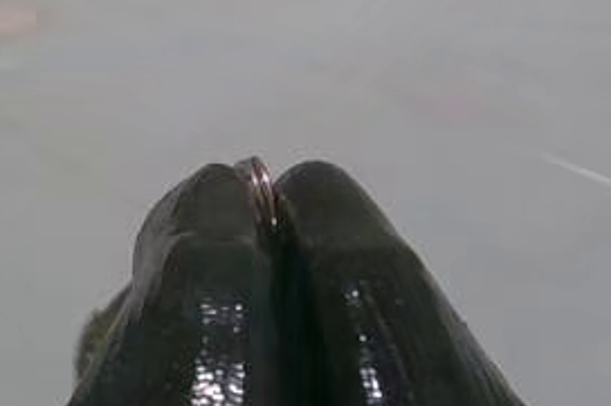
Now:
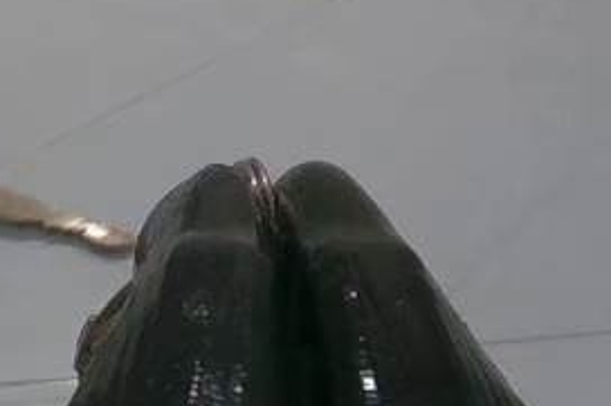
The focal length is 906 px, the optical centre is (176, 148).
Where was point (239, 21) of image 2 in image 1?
hidden
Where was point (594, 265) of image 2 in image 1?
out of view
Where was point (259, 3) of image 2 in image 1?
hidden
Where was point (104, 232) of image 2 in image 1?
out of view
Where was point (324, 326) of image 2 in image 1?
on the gripper
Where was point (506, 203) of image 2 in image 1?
out of view
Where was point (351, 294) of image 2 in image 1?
on the gripper
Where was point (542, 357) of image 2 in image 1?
out of view
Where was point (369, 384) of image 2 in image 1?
on the gripper
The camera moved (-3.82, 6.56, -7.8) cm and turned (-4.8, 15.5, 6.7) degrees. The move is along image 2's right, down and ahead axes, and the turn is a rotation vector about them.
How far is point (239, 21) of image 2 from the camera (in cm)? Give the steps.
In image 1: hidden, so can't triangulate
Estimated depth ≈ 30.9 cm
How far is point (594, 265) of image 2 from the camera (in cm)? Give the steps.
In image 1: out of view, so can't triangulate
Estimated depth ≈ 19.9 cm
